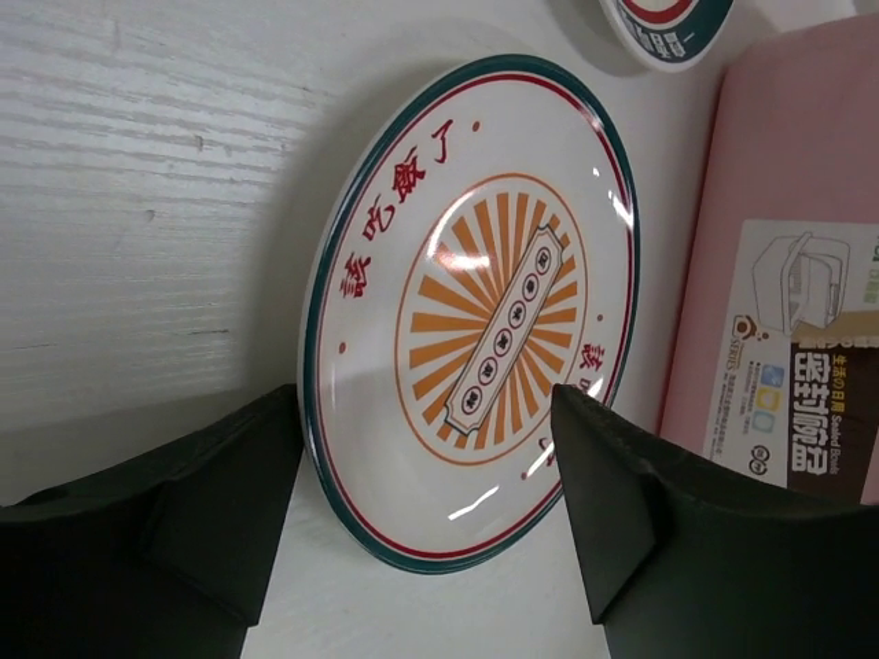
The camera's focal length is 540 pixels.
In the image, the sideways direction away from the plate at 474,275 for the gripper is left.
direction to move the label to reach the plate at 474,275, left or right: left
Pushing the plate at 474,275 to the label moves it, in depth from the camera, farther
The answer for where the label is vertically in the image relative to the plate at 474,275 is down.
